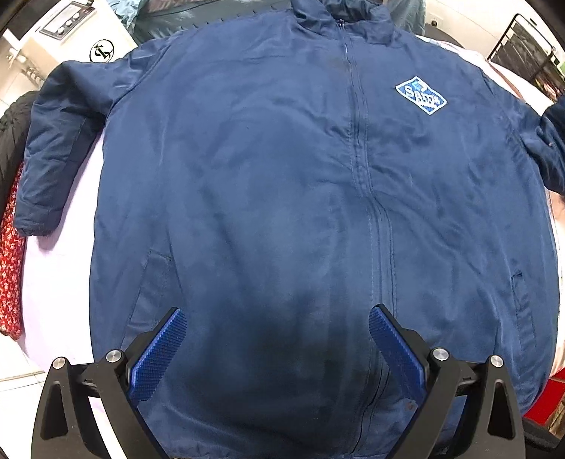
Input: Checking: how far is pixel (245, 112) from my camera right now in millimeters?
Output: 188 millimeters.
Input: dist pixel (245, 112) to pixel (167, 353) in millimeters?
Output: 194 millimeters.
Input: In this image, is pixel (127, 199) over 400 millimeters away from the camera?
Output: Nope.
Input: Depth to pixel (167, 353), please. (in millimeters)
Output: 82 millimeters.
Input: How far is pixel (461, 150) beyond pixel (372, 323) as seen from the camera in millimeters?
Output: 74 millimeters.
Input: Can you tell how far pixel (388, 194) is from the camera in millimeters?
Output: 167 millimeters.
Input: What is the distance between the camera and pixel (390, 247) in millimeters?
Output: 150 millimeters.
